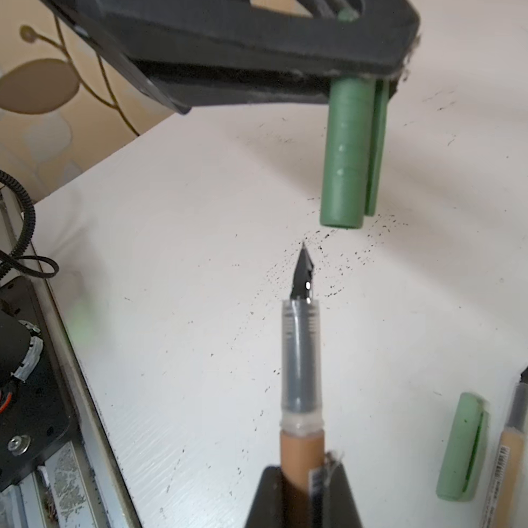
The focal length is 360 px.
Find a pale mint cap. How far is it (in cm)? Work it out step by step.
Position in the image: (463, 448)
Edges: (446, 443), (485, 453)
Apparent size = √((485 − 446)² + (453 − 443)²) = 40 px
Actual size ≈ 2.3 cm
Distance from the camera = focal length × actual size / apparent size = 360 × 2.3 / 40 = 20.7 cm
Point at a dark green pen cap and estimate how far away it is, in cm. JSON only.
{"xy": [345, 156], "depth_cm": 10.2}
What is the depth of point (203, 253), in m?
0.354
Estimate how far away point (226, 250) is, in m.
0.349
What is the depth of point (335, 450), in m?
0.228
